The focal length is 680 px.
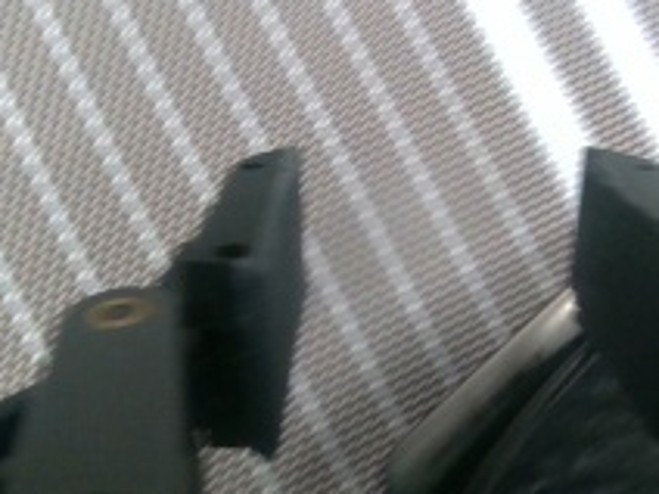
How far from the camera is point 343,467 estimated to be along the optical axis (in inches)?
4.59

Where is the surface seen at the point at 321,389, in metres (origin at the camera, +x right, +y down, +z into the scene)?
(-0.001, 0.025, 0.118)

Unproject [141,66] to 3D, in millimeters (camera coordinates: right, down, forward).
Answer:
(-33, -32, 126)

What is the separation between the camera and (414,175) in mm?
125

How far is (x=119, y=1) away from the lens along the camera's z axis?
127 millimetres

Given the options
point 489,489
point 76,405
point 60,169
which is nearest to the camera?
point 76,405

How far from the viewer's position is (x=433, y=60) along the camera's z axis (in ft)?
0.423

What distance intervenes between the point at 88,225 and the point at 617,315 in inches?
3.45

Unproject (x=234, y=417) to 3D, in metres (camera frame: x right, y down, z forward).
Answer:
(-0.012, 0.022, 0.086)

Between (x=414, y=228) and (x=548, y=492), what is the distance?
0.167ft

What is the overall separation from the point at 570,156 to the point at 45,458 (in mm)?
105

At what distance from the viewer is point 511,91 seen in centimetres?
12.9

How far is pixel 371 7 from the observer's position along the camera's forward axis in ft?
0.427

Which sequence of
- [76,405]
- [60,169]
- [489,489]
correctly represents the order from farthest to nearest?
1. [60,169]
2. [489,489]
3. [76,405]

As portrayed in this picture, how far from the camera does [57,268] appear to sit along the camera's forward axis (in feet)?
0.392

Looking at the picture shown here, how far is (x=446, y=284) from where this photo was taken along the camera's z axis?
0.401ft

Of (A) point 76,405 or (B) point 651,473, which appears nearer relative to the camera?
(A) point 76,405

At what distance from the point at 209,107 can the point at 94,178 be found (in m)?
0.024

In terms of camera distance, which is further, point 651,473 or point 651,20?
point 651,20

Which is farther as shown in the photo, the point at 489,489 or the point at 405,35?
the point at 405,35

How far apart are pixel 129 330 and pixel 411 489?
0.064 m

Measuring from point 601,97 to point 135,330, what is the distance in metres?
0.101

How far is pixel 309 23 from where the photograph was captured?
12.9 cm
